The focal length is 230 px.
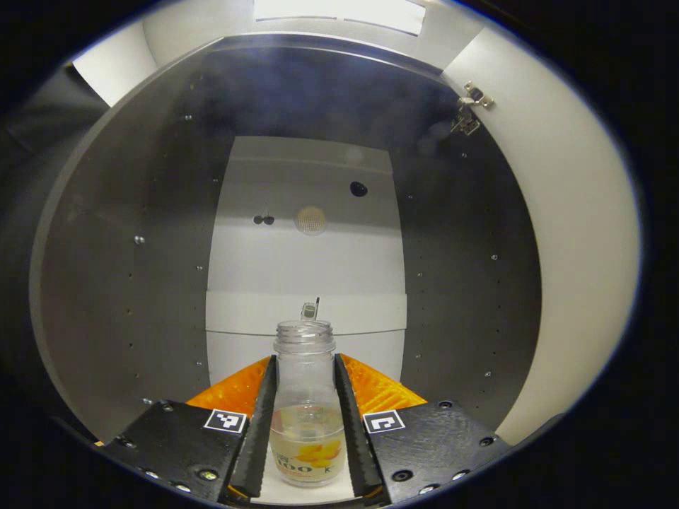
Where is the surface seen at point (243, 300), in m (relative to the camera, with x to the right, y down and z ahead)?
(-0.147, 0.081, 0.322)

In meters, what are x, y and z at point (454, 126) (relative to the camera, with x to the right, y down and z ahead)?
(0.176, -0.211, 0.251)

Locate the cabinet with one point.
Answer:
[95, 283]

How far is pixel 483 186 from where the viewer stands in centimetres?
22.9

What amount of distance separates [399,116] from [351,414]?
1.505ft

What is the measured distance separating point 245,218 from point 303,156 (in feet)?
0.625

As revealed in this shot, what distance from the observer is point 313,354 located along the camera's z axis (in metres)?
0.125

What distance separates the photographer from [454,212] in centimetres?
28.7

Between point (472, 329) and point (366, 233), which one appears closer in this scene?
point (472, 329)

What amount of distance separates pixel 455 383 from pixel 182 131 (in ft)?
1.597

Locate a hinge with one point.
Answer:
(469, 113)

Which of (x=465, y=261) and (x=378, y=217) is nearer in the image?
(x=465, y=261)

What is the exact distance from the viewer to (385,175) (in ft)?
1.505

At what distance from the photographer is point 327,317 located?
35.2cm

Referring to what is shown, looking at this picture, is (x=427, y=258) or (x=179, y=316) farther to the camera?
(x=427, y=258)

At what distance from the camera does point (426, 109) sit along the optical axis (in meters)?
0.287

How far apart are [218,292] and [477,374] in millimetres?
392

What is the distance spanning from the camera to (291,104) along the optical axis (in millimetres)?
306

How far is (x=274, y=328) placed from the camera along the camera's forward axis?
32.6cm
